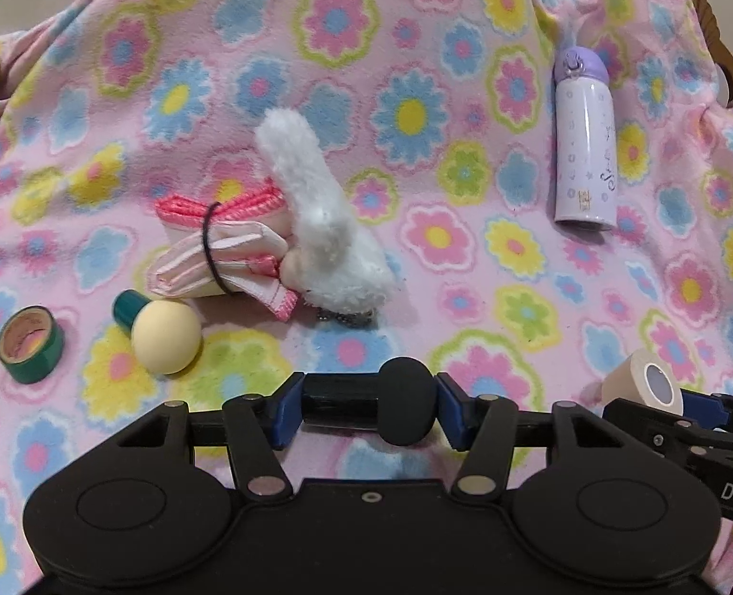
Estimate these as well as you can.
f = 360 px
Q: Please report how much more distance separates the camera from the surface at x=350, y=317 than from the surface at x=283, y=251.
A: 40 millimeters
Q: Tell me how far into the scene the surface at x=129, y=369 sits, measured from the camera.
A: 155 millimeters
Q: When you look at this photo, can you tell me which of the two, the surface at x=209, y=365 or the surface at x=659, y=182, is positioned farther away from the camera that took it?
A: the surface at x=659, y=182
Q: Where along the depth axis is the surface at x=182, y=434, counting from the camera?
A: 77 millimeters
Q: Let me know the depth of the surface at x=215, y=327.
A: 184 millimeters
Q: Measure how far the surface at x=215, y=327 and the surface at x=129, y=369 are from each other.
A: 55 millimeters
